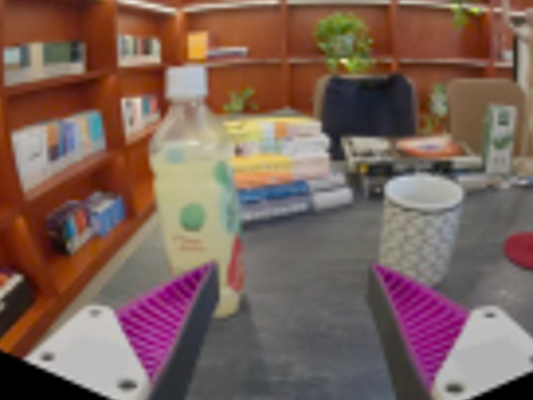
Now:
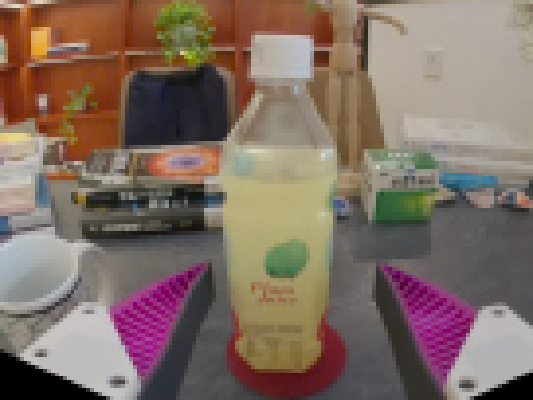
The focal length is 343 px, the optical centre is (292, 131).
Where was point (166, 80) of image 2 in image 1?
[359, 85]
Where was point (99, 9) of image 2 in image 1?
[258, 18]
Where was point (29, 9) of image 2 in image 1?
[183, 14]
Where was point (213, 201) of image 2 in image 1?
[462, 173]
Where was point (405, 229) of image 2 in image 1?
out of view
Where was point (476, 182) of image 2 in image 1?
out of view
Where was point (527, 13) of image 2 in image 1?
out of view
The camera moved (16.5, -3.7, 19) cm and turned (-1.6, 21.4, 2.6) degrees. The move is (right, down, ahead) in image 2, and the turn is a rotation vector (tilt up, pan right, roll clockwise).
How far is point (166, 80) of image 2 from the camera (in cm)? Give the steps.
In image 1: (359, 85)
Lens distortion: too large to triangulate
Estimated depth ≈ 98.5 cm
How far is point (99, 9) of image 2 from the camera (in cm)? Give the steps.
In image 1: (258, 18)
Lens distortion: too large to triangulate
Estimated depth ≈ 204.8 cm
